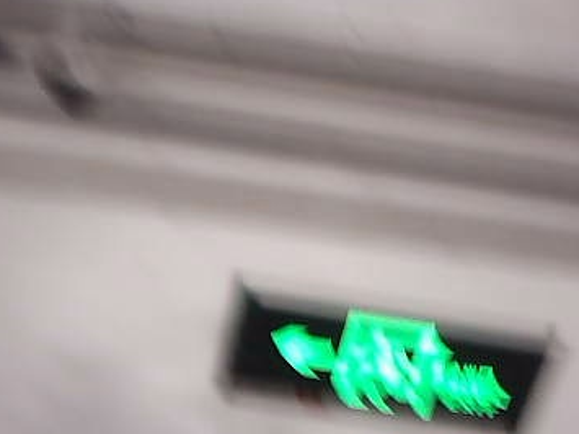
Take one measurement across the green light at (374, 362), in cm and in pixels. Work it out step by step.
Actual span ≈ 26.6 cm
Endpoints: (277, 347), (496, 382)
Apparent span = √((496 - 277)² + (382 - 347)²) = 222 px
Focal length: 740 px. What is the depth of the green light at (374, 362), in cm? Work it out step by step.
Depth = focal length · actual span / apparent span = 740 · 26.6 / 222 = 88.7 cm
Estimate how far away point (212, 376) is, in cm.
90.1
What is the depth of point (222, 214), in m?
0.811
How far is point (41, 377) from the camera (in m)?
0.908
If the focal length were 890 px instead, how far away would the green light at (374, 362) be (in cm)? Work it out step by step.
Depth = focal length · actual span / apparent span = 890 · 26.6 / 222 = 106.6 cm
